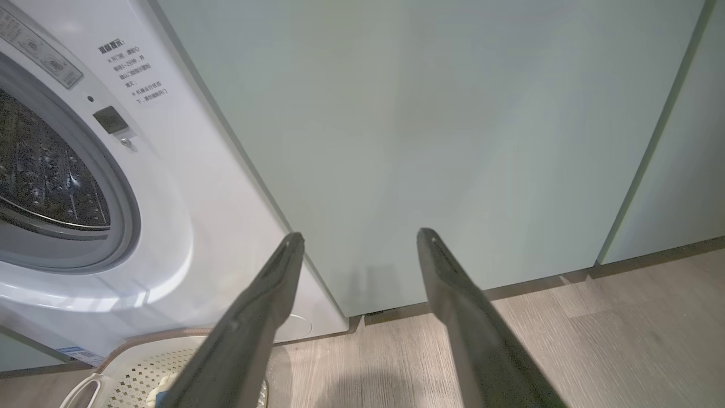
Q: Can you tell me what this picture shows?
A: A gripper with two dark fingers points toward pale green panels and a wood-look floor, with a white front-loading machine and a cream basket at the left.
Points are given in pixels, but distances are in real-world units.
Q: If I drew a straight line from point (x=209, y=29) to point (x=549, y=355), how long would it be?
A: 0.606 m.
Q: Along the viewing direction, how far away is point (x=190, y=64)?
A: 0.211 m.
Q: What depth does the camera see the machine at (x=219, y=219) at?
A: 0.315 m.
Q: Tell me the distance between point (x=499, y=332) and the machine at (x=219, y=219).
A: 0.316 m.
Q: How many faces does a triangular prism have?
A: Five faces
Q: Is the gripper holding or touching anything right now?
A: No, its fingers are open with nothing between them.
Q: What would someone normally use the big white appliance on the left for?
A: It is normally used for washing clothes.
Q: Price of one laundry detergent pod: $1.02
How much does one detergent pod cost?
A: $1.02
